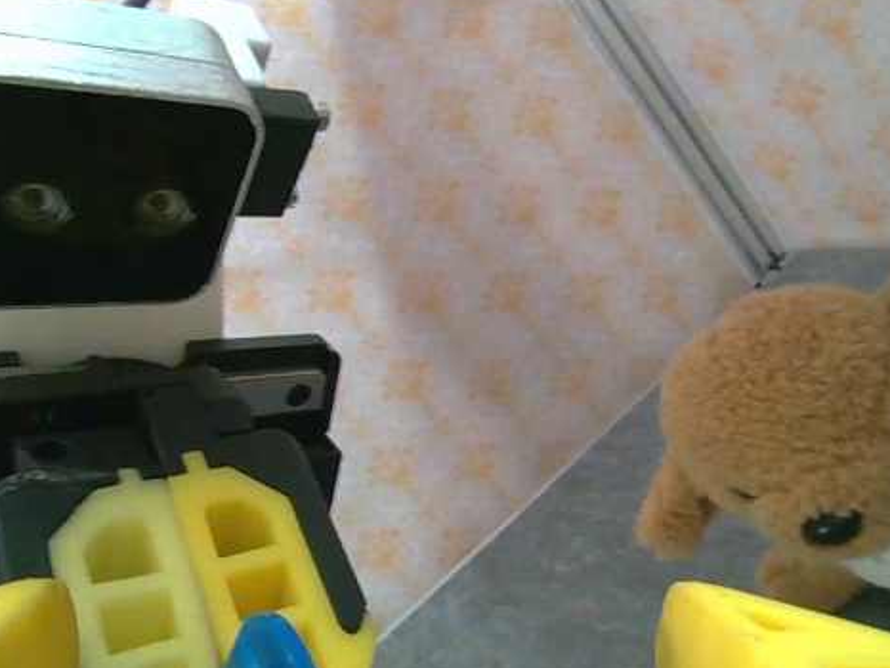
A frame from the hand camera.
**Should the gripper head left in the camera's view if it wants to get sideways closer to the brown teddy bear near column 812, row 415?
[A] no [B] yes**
[A] no

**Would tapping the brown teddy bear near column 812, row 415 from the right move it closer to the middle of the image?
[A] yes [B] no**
[A] yes

